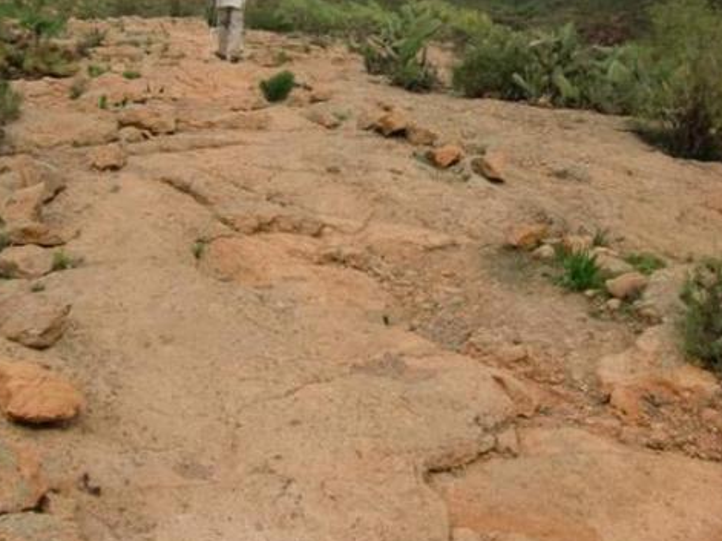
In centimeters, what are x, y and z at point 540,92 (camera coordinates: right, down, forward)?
(198, -196, 1048)

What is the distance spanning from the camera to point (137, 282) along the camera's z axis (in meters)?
5.19

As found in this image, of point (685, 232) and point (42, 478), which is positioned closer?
point (42, 478)

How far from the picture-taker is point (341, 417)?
428 centimetres

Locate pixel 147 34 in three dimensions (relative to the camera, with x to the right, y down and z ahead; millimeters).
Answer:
(-2842, -3142, 12618)

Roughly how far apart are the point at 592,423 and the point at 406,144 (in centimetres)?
387

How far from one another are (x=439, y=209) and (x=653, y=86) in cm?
444

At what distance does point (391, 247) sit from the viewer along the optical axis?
6.04 m

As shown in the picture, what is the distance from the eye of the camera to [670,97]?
30.6ft

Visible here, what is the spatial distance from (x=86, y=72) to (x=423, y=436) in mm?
6950

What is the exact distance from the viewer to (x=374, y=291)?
5.56 metres

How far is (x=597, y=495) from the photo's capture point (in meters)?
3.90

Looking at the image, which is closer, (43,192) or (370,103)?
(43,192)

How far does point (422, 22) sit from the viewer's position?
11513 mm

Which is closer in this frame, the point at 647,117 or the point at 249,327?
the point at 249,327

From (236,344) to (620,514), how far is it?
1.96 meters

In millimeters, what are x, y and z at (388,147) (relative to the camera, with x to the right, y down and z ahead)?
(222, -990, 7721)

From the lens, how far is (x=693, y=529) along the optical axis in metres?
3.76

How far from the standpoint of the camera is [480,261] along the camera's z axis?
596cm

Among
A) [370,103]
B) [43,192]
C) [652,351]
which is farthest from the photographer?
[370,103]

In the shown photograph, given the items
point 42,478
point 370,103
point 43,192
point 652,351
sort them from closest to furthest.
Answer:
point 42,478, point 652,351, point 43,192, point 370,103

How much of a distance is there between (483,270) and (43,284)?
251cm

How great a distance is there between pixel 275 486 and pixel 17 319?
1.53 meters
